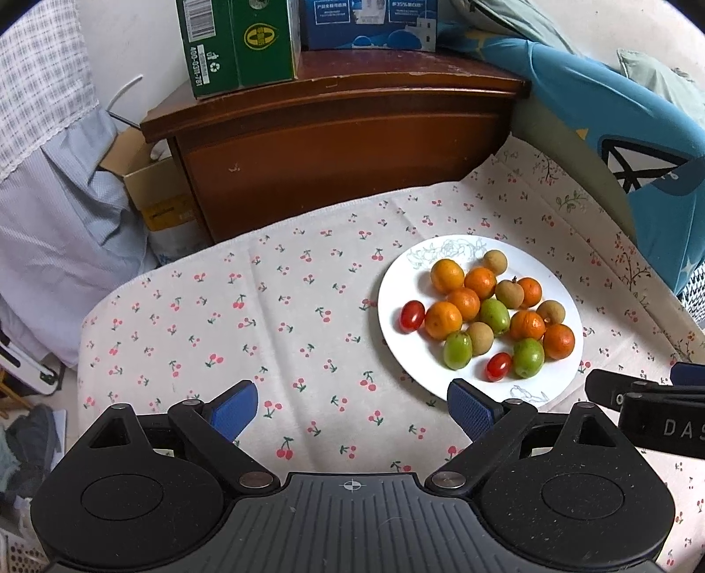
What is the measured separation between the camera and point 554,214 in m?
0.344

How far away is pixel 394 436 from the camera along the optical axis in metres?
0.238

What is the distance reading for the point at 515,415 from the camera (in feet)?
0.277

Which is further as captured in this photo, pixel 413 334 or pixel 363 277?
pixel 363 277

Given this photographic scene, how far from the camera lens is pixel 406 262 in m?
0.330

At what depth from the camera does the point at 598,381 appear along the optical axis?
14.0cm

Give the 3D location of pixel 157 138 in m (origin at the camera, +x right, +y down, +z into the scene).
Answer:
(-0.227, -0.192, 0.295)

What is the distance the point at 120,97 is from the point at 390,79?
675mm

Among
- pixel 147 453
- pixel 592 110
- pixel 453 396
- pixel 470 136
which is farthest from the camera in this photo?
pixel 470 136

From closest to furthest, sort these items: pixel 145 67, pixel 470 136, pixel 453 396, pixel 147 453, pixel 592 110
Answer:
1. pixel 147 453
2. pixel 453 396
3. pixel 592 110
4. pixel 470 136
5. pixel 145 67

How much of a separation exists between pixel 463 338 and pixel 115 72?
880mm

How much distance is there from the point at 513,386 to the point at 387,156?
1.060 ft

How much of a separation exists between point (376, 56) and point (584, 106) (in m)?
0.308

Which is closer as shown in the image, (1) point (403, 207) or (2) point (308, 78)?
(2) point (308, 78)

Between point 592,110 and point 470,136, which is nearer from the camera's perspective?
point 592,110

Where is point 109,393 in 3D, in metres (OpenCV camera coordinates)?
(-0.245, 0.089, 0.255)

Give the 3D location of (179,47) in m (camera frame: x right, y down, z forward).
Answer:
(-0.390, -0.579, 0.492)

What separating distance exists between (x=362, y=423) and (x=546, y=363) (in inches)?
6.73

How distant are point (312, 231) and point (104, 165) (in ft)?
1.376

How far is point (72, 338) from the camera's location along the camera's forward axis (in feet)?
1.503

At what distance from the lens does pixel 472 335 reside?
261mm

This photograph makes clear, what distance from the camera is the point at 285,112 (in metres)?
0.326

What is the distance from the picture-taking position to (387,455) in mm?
229
